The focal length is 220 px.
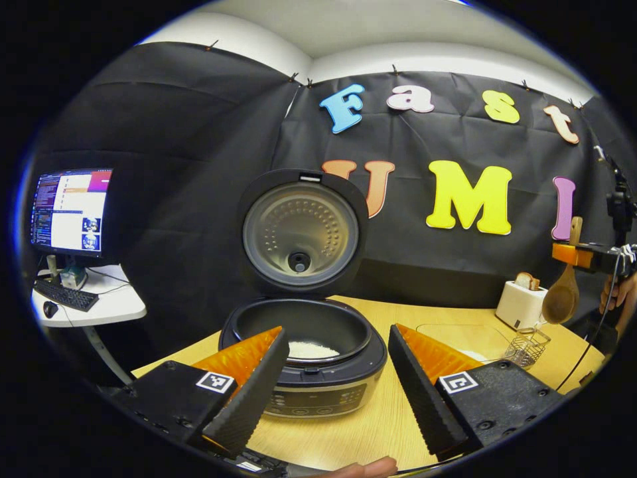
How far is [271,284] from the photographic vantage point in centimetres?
35.3

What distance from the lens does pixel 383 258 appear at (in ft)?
2.508

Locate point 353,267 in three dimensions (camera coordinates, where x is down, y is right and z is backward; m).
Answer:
(0.058, 0.064, -0.376)

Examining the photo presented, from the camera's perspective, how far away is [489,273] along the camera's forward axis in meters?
0.576

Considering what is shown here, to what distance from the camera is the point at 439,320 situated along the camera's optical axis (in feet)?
1.846

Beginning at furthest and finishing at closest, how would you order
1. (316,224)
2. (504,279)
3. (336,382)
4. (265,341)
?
(504,279) > (316,224) > (336,382) > (265,341)

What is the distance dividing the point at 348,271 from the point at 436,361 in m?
0.295

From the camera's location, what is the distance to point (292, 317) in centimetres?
34.6

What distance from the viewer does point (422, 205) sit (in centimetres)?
70.4

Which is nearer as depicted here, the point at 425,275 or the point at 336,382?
the point at 336,382

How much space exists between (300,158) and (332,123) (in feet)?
0.878

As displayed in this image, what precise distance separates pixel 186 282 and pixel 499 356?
3.711 feet

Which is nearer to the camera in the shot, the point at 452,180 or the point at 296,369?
the point at 296,369

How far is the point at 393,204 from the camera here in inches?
29.96

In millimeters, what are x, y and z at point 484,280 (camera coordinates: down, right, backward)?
(176, 606, -590)

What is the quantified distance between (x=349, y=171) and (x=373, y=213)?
0.798ft

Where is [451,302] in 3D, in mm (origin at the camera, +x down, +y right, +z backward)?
(282, 508, -669)

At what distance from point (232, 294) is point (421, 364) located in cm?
100.2

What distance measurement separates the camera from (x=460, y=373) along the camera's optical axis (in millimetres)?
58

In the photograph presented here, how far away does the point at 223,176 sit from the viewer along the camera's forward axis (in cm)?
84.7

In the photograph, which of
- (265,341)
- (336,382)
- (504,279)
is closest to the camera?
(265,341)

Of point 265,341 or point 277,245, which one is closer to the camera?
point 265,341

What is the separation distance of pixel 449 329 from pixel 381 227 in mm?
484
